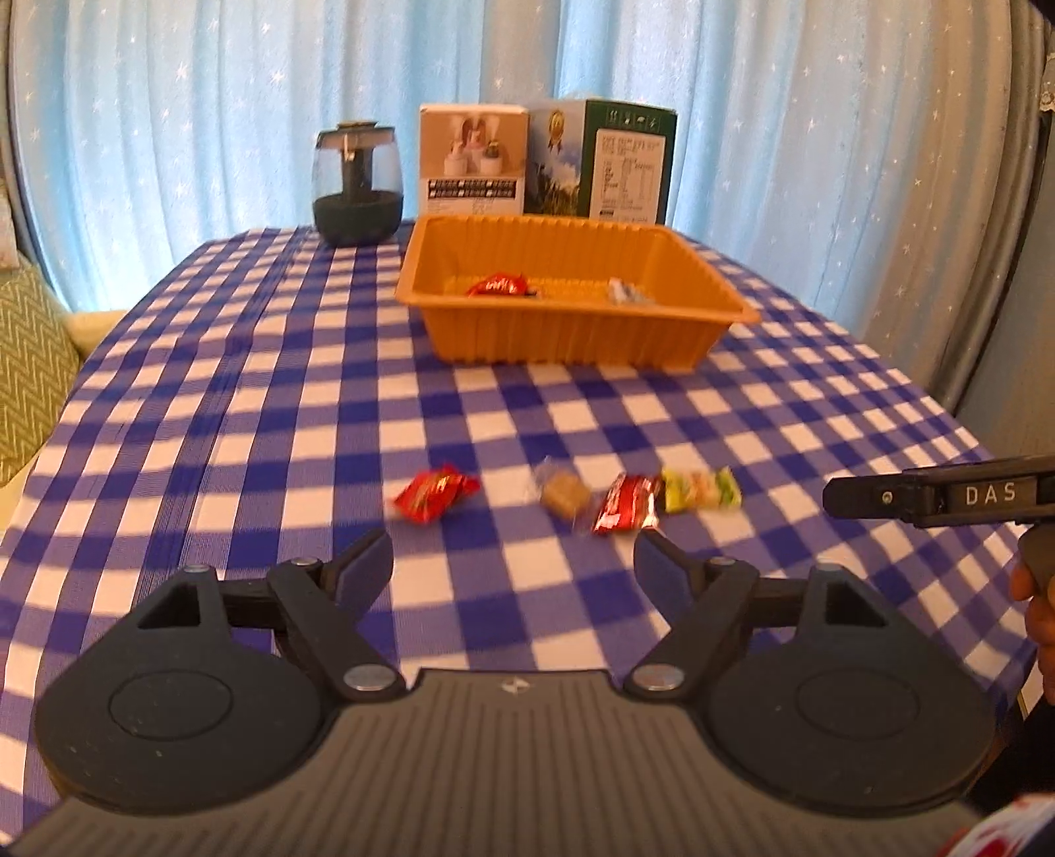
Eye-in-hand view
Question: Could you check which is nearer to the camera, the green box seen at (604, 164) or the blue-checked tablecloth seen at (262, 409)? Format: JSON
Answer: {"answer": "blue-checked tablecloth"}

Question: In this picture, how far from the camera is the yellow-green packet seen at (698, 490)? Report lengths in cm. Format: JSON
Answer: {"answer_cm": 25.7}

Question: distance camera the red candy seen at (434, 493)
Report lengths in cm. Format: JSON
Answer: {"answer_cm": 23.6}

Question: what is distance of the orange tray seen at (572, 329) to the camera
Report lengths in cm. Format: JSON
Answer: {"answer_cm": 34.6}

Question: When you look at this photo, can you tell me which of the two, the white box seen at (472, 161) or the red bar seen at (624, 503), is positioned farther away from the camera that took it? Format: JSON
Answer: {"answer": "white box"}

